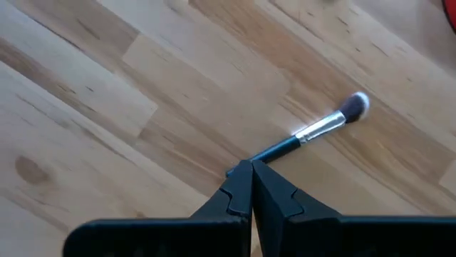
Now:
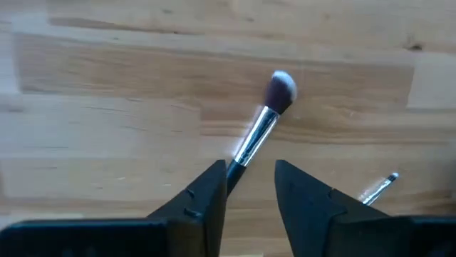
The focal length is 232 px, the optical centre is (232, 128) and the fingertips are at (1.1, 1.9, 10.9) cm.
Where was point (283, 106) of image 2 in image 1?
[351, 119]
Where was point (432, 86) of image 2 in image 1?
out of view
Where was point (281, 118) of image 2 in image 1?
[343, 127]
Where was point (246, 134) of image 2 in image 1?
[310, 124]
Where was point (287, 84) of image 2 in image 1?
[363, 103]
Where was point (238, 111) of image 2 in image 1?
[315, 104]
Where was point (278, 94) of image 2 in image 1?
[353, 106]
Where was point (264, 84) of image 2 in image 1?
[345, 97]
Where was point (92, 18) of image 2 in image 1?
out of view
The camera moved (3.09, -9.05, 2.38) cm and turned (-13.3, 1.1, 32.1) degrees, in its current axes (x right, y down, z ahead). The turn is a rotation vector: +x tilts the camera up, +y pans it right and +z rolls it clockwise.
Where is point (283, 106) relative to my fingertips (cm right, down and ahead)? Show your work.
In image 1: (351, 119)
Lens distortion: small
Corrected for the turn = (351, 119) rotated by (13.3, -1.1, -32.1) degrees = (314, 1)
Parallax in y = 1 - 106 = -105 px
Pixels from centre = 1 - 128 = -127 px
Depth = (focal length · move down - pixels from centre · move ahead) / parallax = (232 · (-9.05) - (-127) · 2.38) / (-105) = (-2099.6 - (-302.26)) / (-105) = -1797.34 / (-105) = 17.1 cm
Right of the camera = (x - centre x) · depth / focal length = (283 - 232) · 17.1 / 232 = 3.8 cm
Down from the camera = (y - centre y) · depth / focal length = (106 - 128) · 17.1 / 232 = -1.6 cm
Offset = (right, down, depth) - fingertips = (3.8, -1.6, 17.1) - (1.1, 1.9, 10.9) = (2.7, -3.5, 6.2) cm
If I closed now, would that point be between the fingertips? no
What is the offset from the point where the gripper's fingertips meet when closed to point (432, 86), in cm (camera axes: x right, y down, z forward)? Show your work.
In image 1: out of view, so can't triangulate
Depth by eye ≈ 19.4 cm
Right of the camera ≈ 16.9 cm
Down from the camera ≈ -3.6 cm
Offset = (right, down, depth) - fingertips = (16.9, -3.6, 19.4) - (1.1, 1.9, 10.9) = (15.8, -5.5, 8.5) cm
If I closed now, would that point be between the fingertips? no
